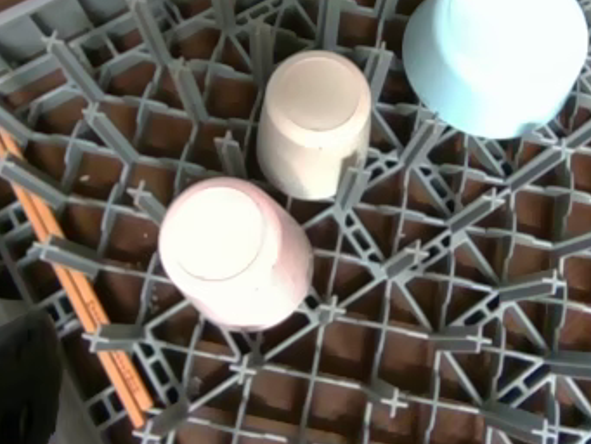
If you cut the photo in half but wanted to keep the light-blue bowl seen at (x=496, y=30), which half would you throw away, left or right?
left
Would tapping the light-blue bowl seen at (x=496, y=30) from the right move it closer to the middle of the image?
yes
